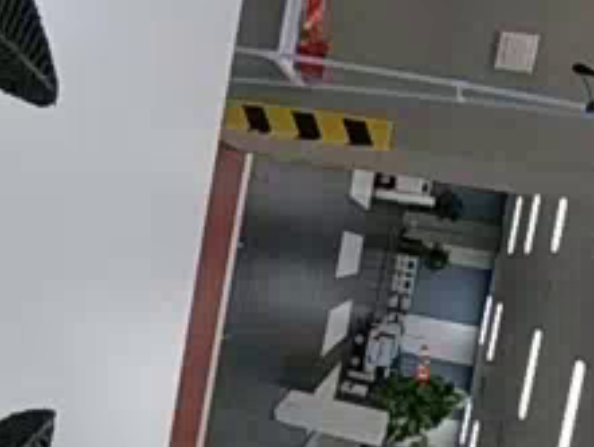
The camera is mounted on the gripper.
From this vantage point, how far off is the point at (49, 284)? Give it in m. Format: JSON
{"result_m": 0.34}
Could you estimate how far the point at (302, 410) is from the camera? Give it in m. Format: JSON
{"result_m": 4.75}
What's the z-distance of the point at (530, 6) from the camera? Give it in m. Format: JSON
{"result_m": 1.94}
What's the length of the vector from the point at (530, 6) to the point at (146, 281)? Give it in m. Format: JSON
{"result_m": 1.89}
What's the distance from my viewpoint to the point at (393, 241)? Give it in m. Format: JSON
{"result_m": 12.48}
